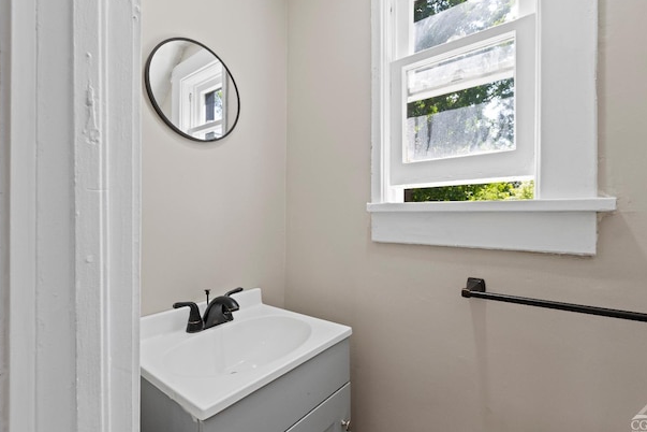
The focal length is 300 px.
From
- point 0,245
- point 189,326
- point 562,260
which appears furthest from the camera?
point 189,326

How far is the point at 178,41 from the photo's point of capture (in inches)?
41.9

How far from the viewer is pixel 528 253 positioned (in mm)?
845

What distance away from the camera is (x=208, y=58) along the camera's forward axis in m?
1.15

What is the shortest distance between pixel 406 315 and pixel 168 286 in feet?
2.70

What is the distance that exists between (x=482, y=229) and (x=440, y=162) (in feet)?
0.89

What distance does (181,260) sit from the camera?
1076mm

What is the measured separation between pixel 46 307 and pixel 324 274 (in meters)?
1.08

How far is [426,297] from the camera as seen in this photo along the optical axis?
1018 millimetres

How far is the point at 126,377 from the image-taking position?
0.30 metres

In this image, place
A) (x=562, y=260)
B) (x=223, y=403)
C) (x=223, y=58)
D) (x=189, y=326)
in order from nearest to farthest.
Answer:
(x=223, y=403) < (x=562, y=260) < (x=189, y=326) < (x=223, y=58)

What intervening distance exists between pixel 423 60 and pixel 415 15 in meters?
0.21

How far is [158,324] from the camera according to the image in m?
1.00

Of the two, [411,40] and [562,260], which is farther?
[411,40]

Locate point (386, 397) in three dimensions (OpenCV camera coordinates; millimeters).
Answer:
(234, 663, 1115)

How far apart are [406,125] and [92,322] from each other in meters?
1.08

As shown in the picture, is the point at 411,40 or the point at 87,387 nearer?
the point at 87,387

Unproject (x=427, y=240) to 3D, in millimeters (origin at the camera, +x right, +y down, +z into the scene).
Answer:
(346, 80, 1005)

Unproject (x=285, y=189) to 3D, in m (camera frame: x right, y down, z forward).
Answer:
(-0.18, -0.13, 1.46)

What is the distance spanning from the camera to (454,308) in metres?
0.96

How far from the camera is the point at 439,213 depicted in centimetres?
98

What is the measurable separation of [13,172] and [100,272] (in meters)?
0.10
